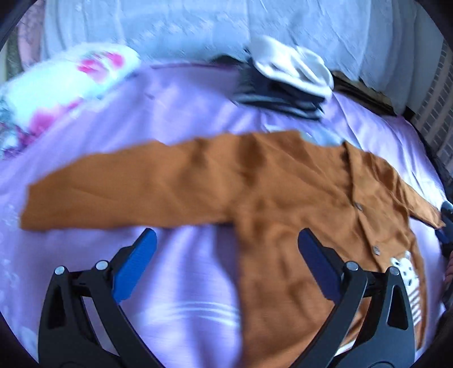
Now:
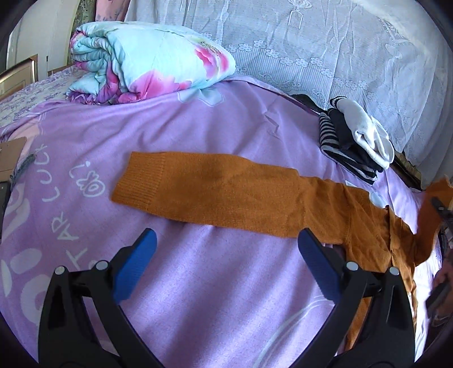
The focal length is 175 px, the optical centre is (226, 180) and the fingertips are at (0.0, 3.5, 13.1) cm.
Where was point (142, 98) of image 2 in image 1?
[40, 133]
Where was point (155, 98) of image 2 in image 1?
[52, 127]
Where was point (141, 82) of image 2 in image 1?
[32, 122]
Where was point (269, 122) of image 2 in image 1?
[147, 99]
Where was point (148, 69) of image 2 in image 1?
[33, 110]
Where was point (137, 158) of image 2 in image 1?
[33, 189]
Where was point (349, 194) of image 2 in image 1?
[261, 143]
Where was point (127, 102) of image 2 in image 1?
[31, 142]
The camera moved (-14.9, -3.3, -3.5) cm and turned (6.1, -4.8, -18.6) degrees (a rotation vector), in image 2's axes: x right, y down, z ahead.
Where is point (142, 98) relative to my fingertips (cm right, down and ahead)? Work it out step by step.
In image 1: (40, 133)
Lens distortion: too large to triangulate
Depth by eye ≈ 24.6 cm
Right of the camera ≈ -14.1 cm
Down from the camera ≈ -13.7 cm
From the fingertips = (right, down, depth) − fingertips = (-14.1, -13.7, 24.6) − (0.0, 3.5, 13.1) = (-14.1, -17.2, 11.5) cm
Between the fingers? no
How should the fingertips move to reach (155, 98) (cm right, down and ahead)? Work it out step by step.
In image 1: (52, 127)
Lens distortion: too large to triangulate
Depth by eye ≈ 27.2 cm
Right of the camera ≈ -12.9 cm
Down from the camera ≈ -14.7 cm
From the fingertips = (right, down, depth) − fingertips = (-12.9, -14.7, 27.2) − (0.0, 3.5, 13.1) = (-12.9, -18.2, 14.1) cm
Between the fingers? no
